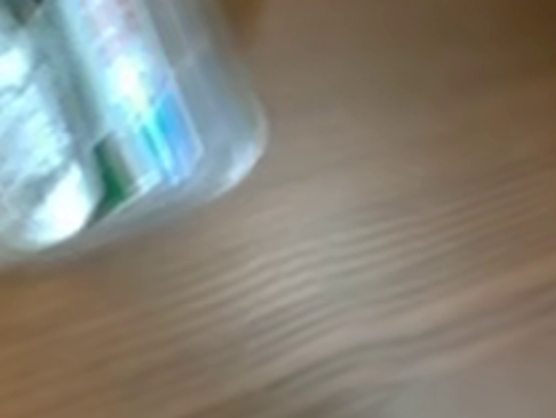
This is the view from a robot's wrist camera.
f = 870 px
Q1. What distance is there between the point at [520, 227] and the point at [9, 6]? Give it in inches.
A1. My estimate is 13.9 inches.

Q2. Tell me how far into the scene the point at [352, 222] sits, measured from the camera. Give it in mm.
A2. 539 millimeters or so.

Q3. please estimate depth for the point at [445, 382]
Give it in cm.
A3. About 54.4 centimeters.

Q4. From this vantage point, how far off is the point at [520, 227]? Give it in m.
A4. About 0.600 meters.

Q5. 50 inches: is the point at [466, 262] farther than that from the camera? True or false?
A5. False

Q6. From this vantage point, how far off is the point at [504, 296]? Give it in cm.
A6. I'd say 58.1 centimeters.

